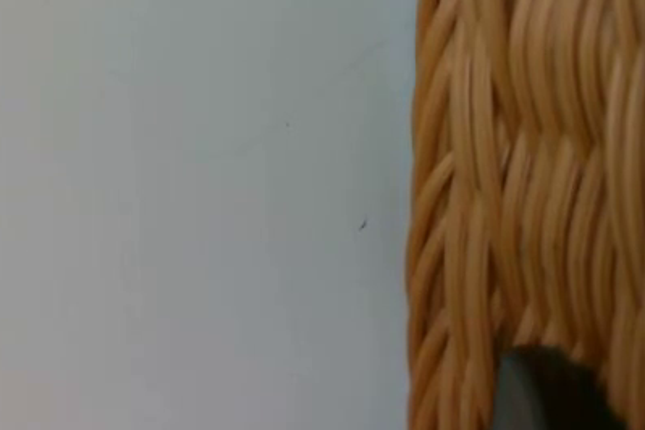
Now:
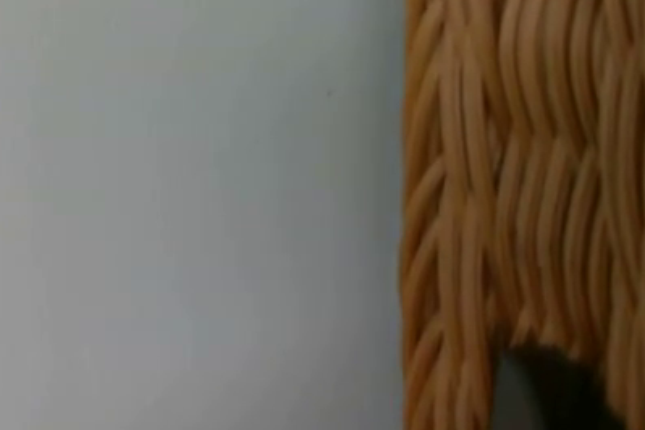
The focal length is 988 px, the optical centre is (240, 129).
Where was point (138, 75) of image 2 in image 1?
[145, 103]
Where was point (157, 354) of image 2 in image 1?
[168, 320]
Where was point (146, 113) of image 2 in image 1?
[153, 132]
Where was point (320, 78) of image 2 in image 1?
[293, 106]
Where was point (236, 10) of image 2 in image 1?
[221, 54]
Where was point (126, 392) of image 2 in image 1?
[145, 347]
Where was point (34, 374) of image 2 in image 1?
[73, 329]
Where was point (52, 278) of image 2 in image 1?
[84, 256]
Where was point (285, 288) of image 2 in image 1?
[271, 272]
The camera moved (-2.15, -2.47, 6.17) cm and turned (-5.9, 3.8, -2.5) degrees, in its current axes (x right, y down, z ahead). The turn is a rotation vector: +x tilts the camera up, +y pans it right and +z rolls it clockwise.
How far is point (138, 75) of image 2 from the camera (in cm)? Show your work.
Same point in image 1: (145, 103)
Lens distortion: small
With the camera's turn undone = (145, 103) rotated by (5.9, -3.8, 2.5) degrees = (81, -6)
Shift in y = -6 − 75 = -81 px
Pixels from centre = -6 − 129 = -135 px
Depth = (focal length × move down − pixels from centre × move ahead) ÷ shift = (988 × (-2.47) − (-135) × 6.17) ÷ (-81) = (-2440.36 − (-832.95)) ÷ (-81) = -1607.41 ÷ (-81) = 19.8 cm
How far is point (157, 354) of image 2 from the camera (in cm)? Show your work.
Same point in image 1: (168, 320)
Lens distortion: small
With the camera's turn undone = (168, 320) rotated by (5.9, -3.8, 2.5) degrees = (97, 212)
Shift in y = 212 − 354 = -142 px
Pixels from centre = 212 − 129 = 83 px
Depth = (focal length × move down − pixels from centre × move ahead) ÷ shift = (988 × (-2.47) − 83 × 6.17) ÷ (-142) = (-2440.36 − 512.11) ÷ (-142) = -2952.47 ÷ (-142) = 20.8 cm
